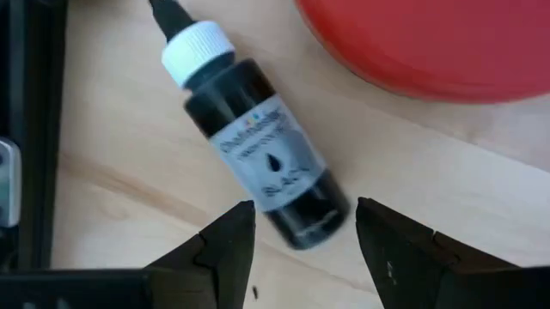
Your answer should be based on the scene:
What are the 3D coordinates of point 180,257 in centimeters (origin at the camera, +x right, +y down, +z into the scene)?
(-2.2, 2.3, 6.3)

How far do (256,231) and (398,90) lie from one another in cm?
9.7

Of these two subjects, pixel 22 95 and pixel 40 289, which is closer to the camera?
pixel 40 289

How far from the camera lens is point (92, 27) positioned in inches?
4.95

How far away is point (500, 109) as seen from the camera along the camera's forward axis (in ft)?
0.374

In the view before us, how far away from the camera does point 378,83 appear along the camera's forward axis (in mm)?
105

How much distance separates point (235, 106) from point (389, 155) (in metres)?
0.074

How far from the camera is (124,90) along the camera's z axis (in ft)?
0.438

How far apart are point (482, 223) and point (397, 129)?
63 millimetres

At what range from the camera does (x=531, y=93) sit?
0.090m

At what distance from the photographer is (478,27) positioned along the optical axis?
0.085 meters

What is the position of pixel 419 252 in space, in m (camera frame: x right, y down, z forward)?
(0.034, 0.023, 0.065)

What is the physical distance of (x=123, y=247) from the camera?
166 millimetres

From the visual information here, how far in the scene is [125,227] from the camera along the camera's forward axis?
0.529 feet

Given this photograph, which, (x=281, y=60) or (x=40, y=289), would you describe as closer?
(x=40, y=289)

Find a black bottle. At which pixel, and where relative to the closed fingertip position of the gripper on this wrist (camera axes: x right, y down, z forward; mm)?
(258, 163), offset (-17, -17, -8)

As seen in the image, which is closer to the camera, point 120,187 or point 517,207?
point 517,207
